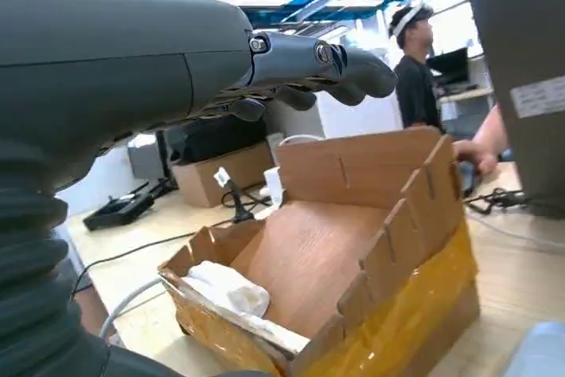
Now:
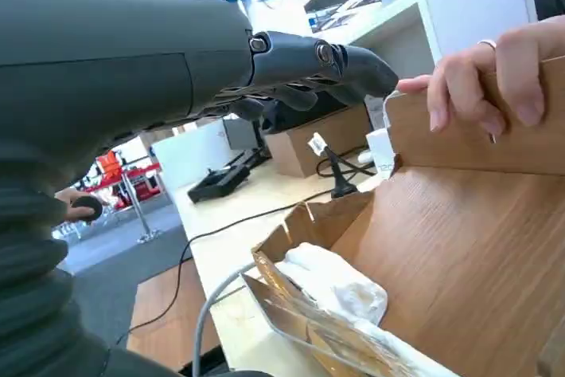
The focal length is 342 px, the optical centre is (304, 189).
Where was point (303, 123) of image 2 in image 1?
[211, 157]
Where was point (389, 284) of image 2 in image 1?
[271, 288]
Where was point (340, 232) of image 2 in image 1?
[236, 252]
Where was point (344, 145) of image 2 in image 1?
[245, 180]
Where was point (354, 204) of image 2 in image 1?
[249, 229]
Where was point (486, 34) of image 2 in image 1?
hidden
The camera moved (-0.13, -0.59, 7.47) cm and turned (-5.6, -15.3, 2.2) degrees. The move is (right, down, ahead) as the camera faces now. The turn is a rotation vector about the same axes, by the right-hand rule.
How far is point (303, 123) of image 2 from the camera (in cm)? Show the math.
Same point in image 1: (211, 157)
Lens distortion: small
Without the rotation = (211, 157) rotated by (5.6, 15.3, -2.2) degrees = (302, 126)
Shift in y = 126 - 123 = 3 px, too small to triangulate
Estimated depth ~ 86.2 cm
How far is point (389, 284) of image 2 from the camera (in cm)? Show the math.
Same point in image 1: (271, 288)
Lens distortion: small
Without the rotation = (271, 288) rotated by (5.6, 15.3, -2.2) degrees = (366, 253)
Shift in y = 253 - 284 = -31 px
Pixels from centre = 253 - 189 = 64 px
Depth = (focal length * move down - pixels from centre * move ahead) / shift = (342 * (-0.59) - 64 * 7.47) / (-31) = (-201.78 - 478.08) / (-31) = -679.86 / (-31) = 21.9 cm
